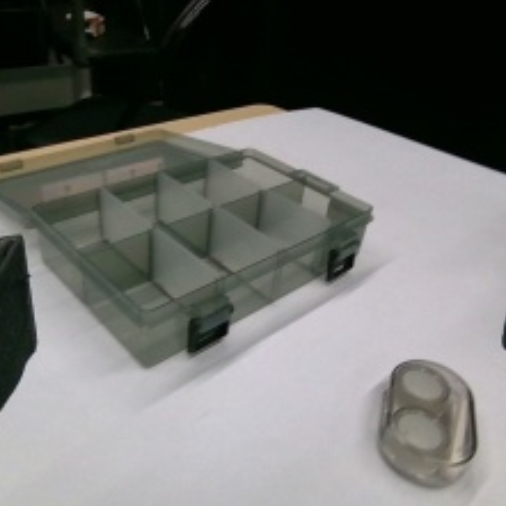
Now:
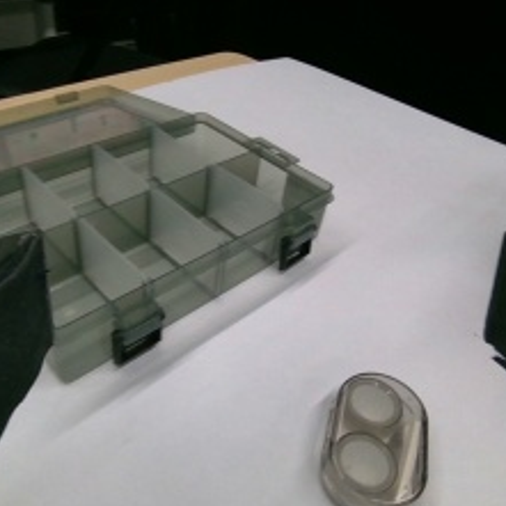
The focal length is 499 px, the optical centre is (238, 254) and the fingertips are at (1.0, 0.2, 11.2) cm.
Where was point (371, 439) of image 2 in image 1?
[424, 412]
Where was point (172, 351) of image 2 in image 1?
[237, 345]
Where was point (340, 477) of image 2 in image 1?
[399, 441]
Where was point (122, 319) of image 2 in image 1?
[198, 309]
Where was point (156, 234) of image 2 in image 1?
[216, 249]
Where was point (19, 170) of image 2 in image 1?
[97, 192]
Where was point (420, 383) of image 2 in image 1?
[463, 371]
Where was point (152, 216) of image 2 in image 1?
[212, 232]
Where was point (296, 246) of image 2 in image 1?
[342, 259]
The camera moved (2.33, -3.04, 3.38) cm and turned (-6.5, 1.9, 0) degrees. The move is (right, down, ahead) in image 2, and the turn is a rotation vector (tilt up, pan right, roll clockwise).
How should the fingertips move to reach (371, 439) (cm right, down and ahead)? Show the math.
Match in image 1: (424, 412)
Lens distortion: small
With the camera's turn undone = (424, 412) rotated by (6.5, -1.9, 0) degrees = (400, 350)
Parallax in y = 350 - 439 = -89 px
Pixels from centre = 350 - 254 = 96 px
Depth = (focal length × move down - pixels from centre × move ahead) / parallax = (499 × (-3.04) - 96 × 3.38) / (-89) = (-1516.96 - 324.48) / (-89) = -1841.44 / (-89) = 20.7 cm
Right of the camera = (x - centre x) × depth / focal length = (371 - 238) × 20.7 / 499 = 5.5 cm
Down from the camera = (y - centre y) × depth / focal length = (439 - 254) × 20.7 / 499 = 7.7 cm
Offset = (right, down, depth) - fingertips = (5.5, 7.7, 20.7) - (1.0, 0.2, 11.2) = (4.5, 7.5, 9.5) cm
If I closed now, would that point be between the fingertips? no
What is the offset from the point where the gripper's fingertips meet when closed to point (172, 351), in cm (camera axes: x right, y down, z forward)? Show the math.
Match in image 1: (237, 345)
Lens distortion: small
With the camera's turn undone = (237, 345) rotated by (6.5, -1.9, 0) degrees = (221, 287)
Parallax in y = 287 - 351 = -64 px
Pixels from centre = 287 - 254 = 33 px
Depth = (focal length × move down - pixels from centre × move ahead) / parallax = (499 × (-3.04) - 33 × 3.38) / (-64) = (-1516.96 - 111.54) / (-64) = -1628.5 / (-64) = 25.4 cm
Right of the camera = (x - centre x) × depth / focal length = (172 - 238) × 25.4 / 499 = -3.4 cm
Down from the camera = (y - centre y) × depth / focal length = (351 - 254) × 25.4 / 499 = 4.9 cm
Offset = (right, down, depth) - fingertips = (-3.4, 4.9, 25.4) - (1.0, 0.2, 11.2) = (-4.4, 4.7, 14.2) cm
If I closed now, would that point be between the fingertips? no
